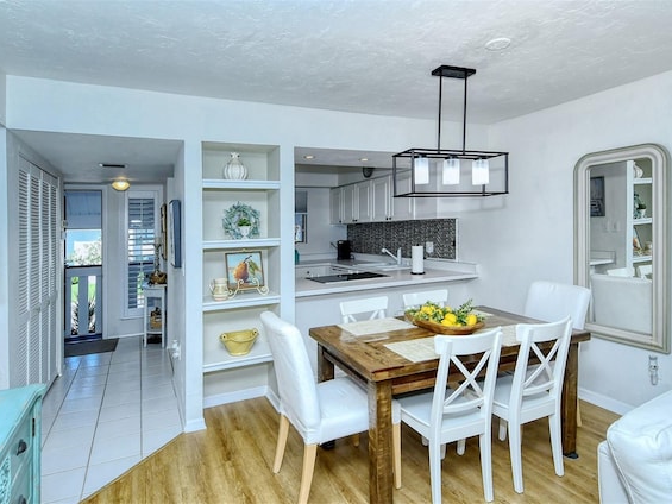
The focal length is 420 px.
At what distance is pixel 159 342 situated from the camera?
5.52m

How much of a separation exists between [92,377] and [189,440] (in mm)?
1912

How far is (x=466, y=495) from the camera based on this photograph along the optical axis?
2205 millimetres

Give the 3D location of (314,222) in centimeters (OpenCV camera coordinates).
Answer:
(-34, -46, 672)

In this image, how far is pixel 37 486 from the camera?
5.98 ft

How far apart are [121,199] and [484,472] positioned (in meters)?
5.37

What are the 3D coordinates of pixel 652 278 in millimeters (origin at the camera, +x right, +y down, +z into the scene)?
(2183, 185, 2840)

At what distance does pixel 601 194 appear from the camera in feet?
10.4

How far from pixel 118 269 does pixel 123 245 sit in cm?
33

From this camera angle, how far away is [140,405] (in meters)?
3.52

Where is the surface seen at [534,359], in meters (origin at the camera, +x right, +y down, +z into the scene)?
(1.24, 0.67, 2.58)

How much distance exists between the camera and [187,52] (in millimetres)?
2297

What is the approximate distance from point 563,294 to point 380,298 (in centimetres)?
133

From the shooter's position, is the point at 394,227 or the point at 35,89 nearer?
the point at 35,89

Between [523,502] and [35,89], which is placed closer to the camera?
[523,502]

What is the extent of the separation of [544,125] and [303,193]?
378cm

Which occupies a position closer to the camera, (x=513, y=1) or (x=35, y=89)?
(x=513, y=1)

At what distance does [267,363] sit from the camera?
3639 millimetres

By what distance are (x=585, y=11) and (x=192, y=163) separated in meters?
2.47

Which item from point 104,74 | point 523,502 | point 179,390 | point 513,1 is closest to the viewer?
point 513,1

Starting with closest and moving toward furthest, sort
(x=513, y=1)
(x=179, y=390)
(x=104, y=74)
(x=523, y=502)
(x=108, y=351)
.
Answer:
(x=513, y=1) < (x=523, y=502) < (x=104, y=74) < (x=179, y=390) < (x=108, y=351)

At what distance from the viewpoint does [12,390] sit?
177 cm

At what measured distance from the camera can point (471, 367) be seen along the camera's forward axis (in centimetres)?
224
